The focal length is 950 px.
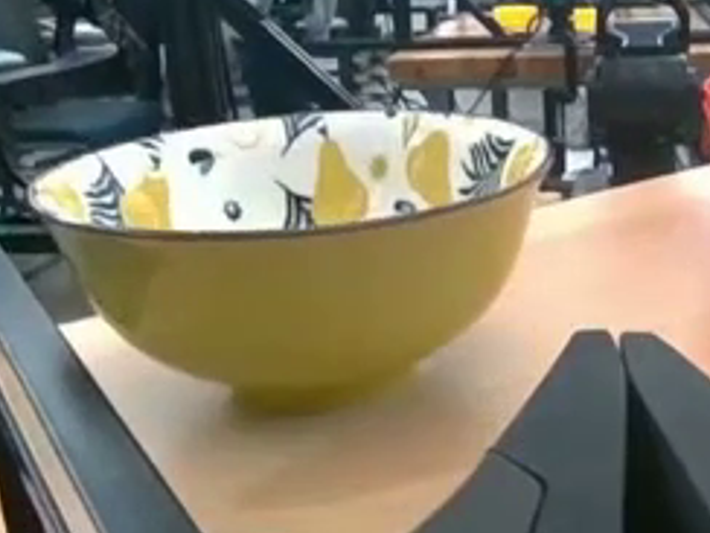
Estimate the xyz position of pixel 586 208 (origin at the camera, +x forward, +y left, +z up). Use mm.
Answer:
(363, -91, 23)

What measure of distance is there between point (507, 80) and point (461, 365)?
59.11 inches

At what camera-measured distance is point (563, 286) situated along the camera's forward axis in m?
0.288

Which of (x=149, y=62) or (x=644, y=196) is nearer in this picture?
(x=644, y=196)

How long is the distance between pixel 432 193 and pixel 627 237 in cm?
9.9

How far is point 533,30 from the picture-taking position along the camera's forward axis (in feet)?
6.015

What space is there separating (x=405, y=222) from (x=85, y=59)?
33.50 inches

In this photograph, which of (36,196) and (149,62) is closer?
(36,196)

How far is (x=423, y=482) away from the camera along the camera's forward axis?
0.193m

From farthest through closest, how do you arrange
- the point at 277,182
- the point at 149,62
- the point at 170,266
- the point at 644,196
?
the point at 149,62, the point at 644,196, the point at 277,182, the point at 170,266

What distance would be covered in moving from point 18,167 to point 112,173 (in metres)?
0.684

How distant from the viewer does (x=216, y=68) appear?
2.656 ft

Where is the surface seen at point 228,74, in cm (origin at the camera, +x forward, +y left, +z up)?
(81.8, 10.2, 16.1)

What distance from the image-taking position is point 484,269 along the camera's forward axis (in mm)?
200

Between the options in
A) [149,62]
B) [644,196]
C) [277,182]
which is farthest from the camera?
[149,62]

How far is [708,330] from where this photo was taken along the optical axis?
0.245 metres

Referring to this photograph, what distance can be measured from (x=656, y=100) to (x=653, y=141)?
35mm

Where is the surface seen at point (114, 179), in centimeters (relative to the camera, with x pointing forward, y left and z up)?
(25.2, 5.9, 2.2)

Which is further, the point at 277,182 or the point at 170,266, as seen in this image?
the point at 277,182

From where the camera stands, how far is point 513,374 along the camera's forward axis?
23.4cm

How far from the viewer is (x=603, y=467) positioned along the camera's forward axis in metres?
0.073

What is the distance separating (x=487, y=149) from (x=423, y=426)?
7.6cm

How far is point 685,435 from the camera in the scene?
76mm
